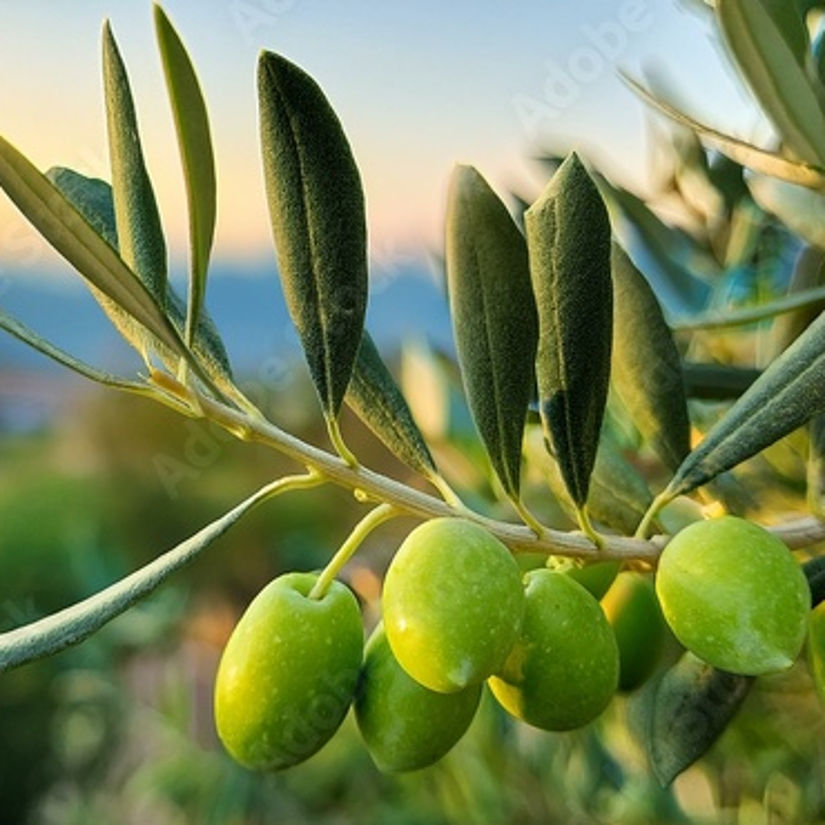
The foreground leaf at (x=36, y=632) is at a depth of twenty-two centimetres.
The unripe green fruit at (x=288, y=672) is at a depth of twenty-one centimetres.
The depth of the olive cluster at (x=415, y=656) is twenty-one centimetres.
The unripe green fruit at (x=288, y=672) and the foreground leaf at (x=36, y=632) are three centimetres apart.
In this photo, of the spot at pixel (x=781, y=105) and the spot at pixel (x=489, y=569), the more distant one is the spot at pixel (x=781, y=105).
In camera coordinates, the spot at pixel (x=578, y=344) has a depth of twenty-three centimetres.
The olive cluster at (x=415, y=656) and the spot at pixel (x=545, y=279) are five centimetres apart.
